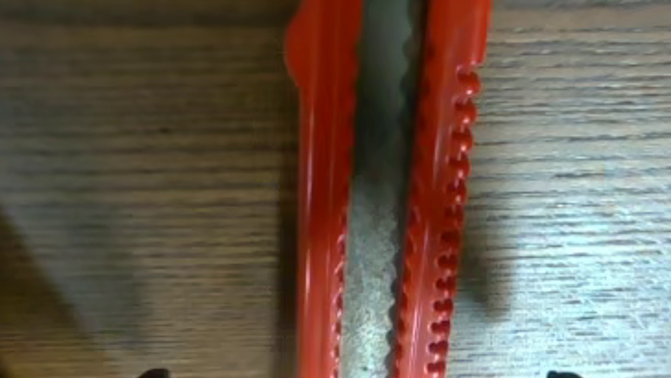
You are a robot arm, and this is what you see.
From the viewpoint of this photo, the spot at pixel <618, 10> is 8.5 centimeters away.
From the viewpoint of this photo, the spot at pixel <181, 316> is 10.5 centimeters away.
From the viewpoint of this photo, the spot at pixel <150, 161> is 9.3 centimeters away.
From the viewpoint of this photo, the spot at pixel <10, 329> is 10.5 centimeters away.
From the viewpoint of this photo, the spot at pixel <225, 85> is 8.9 centimeters away.
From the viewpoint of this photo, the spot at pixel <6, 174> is 9.4 centimeters away.
